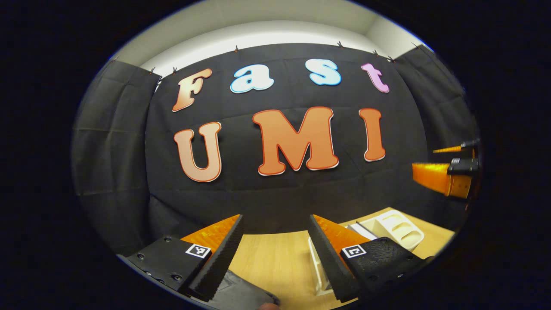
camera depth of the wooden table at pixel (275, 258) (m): 0.44
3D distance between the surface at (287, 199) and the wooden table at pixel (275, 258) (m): 0.33
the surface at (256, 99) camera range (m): 0.63
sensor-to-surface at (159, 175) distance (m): 0.68
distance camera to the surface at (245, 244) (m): 0.58
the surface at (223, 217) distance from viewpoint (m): 0.67
